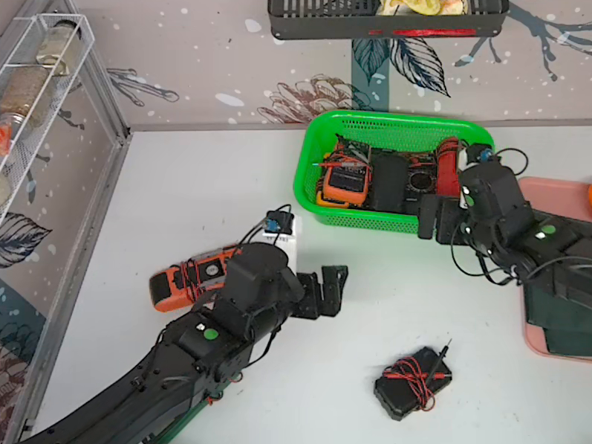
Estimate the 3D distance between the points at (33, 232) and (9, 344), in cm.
19.2
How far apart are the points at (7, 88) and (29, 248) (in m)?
0.314
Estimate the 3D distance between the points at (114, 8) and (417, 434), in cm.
94.7
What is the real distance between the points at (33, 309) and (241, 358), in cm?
56.9
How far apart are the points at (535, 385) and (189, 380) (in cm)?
57.9
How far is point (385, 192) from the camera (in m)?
1.024
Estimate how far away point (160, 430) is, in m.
0.796
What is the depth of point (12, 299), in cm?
90.2
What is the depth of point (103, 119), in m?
1.217
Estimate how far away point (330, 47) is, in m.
1.143
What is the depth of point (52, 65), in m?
0.830
